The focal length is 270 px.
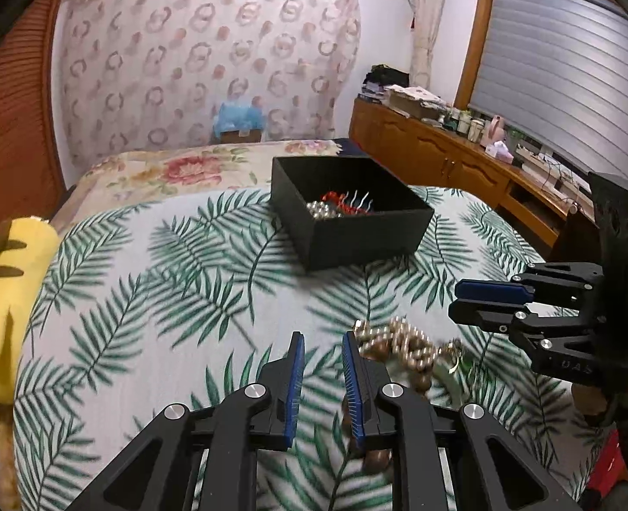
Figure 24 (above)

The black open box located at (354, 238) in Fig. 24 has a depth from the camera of 220 millimetres.
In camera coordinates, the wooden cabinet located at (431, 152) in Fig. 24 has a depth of 1452 millimetres.
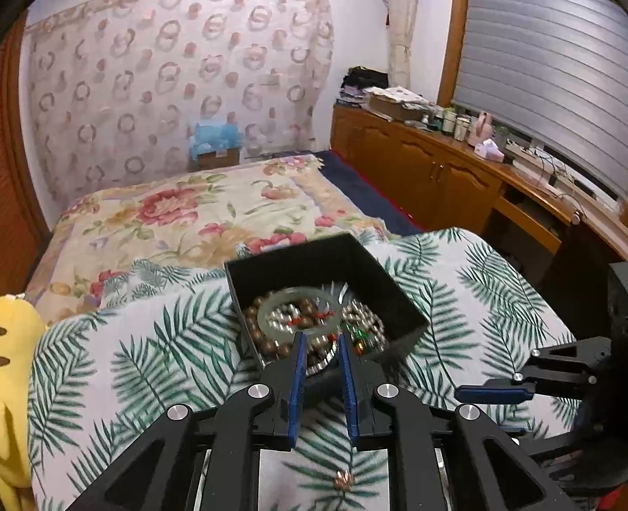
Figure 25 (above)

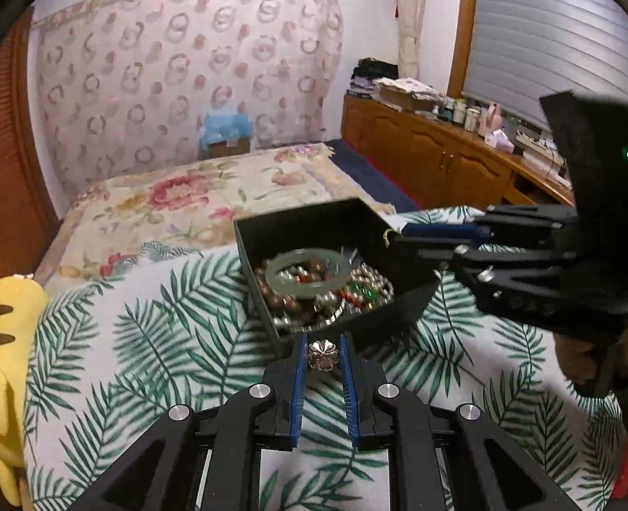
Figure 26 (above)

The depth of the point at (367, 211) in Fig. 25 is 1004 millimetres.
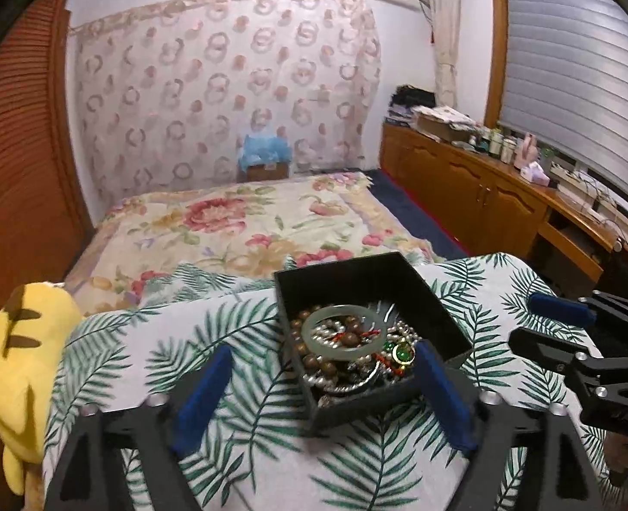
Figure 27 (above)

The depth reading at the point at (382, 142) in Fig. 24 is 1847 millimetres.
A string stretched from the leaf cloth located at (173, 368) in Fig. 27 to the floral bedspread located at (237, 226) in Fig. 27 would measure 800 millimetres.
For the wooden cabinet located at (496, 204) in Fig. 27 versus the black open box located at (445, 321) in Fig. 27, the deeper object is the wooden cabinet.
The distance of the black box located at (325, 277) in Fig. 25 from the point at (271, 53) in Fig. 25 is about 1956 millimetres.
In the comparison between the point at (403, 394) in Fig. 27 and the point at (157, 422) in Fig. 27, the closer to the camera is the point at (157, 422) in Fig. 27.
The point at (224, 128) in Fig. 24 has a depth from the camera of 1695 millimetres.
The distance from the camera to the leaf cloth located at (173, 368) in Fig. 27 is 204 millimetres.
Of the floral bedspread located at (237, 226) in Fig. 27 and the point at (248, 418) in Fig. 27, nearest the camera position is the point at (248, 418) in Fig. 27.
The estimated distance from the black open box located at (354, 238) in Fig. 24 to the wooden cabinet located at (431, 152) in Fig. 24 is 1546 millimetres.
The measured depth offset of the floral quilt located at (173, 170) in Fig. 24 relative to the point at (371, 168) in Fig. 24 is 674 millimetres.
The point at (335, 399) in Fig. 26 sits 167 millimetres from the camera.
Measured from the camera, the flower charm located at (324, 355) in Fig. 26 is 115 millimetres away.
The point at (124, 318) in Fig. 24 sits 165 millimetres from the camera.
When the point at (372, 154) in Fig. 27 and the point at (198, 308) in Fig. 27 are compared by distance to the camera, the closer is the point at (198, 308) in Fig. 27.
